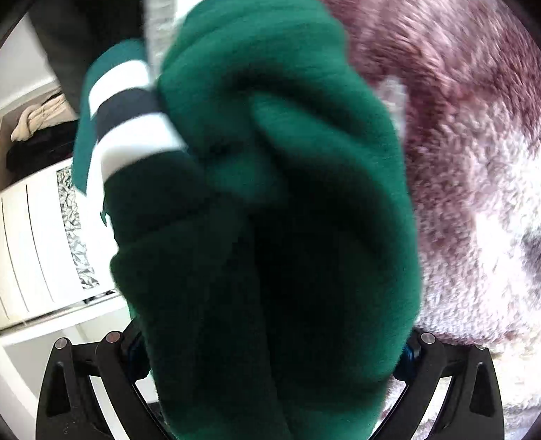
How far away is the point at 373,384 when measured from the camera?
0.058 m

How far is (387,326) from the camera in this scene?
5.8 cm

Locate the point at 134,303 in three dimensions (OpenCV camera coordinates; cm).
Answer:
(-4.0, 2.4, 5.1)

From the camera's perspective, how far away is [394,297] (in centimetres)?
5.7

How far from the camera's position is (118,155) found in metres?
0.055

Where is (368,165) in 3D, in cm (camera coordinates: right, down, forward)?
(2.8, -1.6, 5.5)

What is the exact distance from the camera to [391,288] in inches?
2.26

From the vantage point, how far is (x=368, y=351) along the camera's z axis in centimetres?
5.9

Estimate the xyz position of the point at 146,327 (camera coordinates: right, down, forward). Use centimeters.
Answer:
(-3.7, 3.1, 5.1)

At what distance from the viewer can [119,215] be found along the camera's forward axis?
5.4cm

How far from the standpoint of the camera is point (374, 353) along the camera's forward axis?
59 millimetres

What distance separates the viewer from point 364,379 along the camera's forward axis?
2.30 inches
